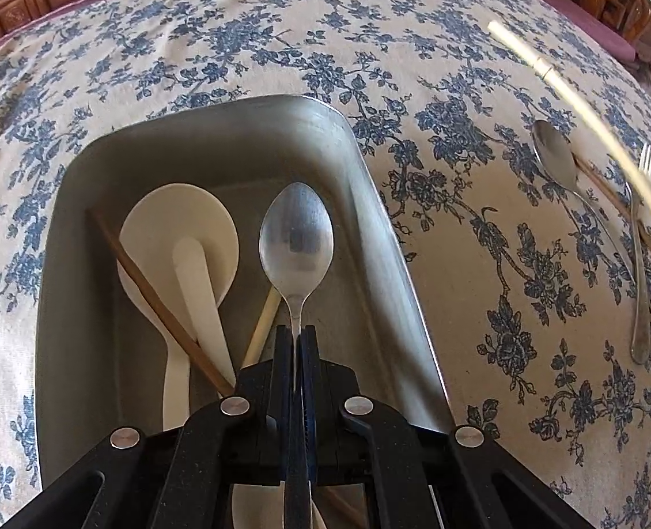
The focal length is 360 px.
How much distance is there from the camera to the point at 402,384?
13.0 cm

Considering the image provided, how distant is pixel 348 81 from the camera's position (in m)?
0.231

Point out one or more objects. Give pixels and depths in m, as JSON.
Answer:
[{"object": "brown chopstick", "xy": [158, 300], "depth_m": 0.127}, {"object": "grey bin", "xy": [342, 133], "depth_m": 0.135}, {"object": "metal spoon", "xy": [296, 241], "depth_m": 0.137}]

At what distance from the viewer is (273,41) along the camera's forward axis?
25.6cm

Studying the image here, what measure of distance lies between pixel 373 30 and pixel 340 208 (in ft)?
0.725

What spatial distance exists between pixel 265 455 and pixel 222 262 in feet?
0.292

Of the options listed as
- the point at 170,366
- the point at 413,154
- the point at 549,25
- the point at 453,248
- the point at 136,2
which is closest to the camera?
the point at 170,366

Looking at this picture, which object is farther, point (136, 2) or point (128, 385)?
point (136, 2)

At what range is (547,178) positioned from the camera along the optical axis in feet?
0.654

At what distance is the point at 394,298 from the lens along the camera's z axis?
0.118 meters

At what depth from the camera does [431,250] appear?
169 millimetres

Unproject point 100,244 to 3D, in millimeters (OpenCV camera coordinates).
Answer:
(-101, -8, 136)

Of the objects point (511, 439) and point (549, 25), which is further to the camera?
point (549, 25)

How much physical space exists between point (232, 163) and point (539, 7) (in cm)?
60.3

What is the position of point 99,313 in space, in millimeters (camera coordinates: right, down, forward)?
(-96, 22, 129)

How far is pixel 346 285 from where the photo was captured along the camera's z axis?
6.20 inches

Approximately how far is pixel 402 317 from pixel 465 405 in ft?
0.201

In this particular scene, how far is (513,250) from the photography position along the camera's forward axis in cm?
17.2
